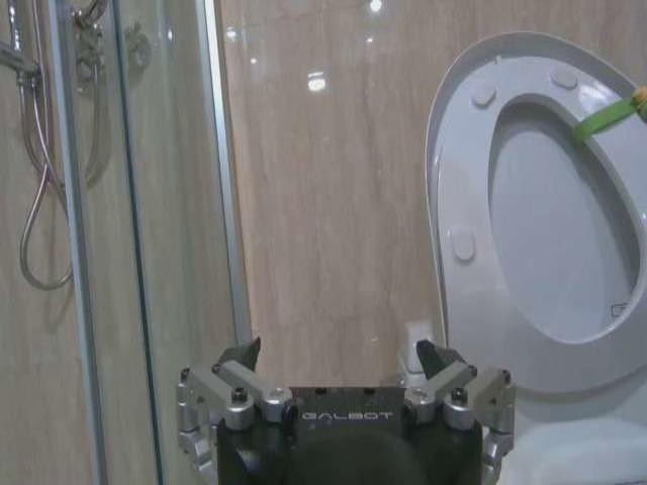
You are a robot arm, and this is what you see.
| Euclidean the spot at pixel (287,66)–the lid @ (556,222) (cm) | 65.8 |
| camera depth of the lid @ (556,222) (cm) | 54.4 |
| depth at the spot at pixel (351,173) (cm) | 84.4 |
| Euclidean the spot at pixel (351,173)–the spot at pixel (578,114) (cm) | 47.2 |
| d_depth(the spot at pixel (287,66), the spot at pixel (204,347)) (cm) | 18.3 |
